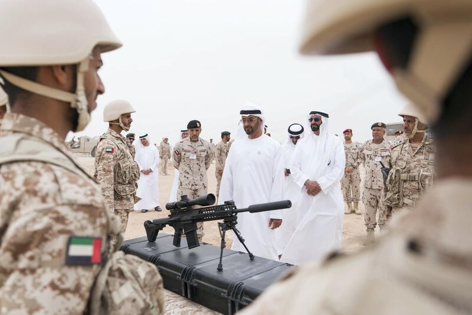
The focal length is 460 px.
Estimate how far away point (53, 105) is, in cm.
188.6
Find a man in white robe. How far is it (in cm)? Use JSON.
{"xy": [255, 182], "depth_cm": 393.3}
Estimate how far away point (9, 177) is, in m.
1.720
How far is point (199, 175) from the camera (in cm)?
556.0
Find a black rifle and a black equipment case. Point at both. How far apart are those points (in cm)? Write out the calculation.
Black rifle: at (212, 213), depth ≈ 313.1 cm
Black equipment case: at (205, 274), depth ≈ 297.1 cm
Gap in the image plane ≈ 38.0 cm
Depth gap = 313.1 - 297.1 = 16.0 cm
Straight-line distance = √(gap in the image plane² + depth gap²) = √(38.0² + 16.0²) = 41.2 cm
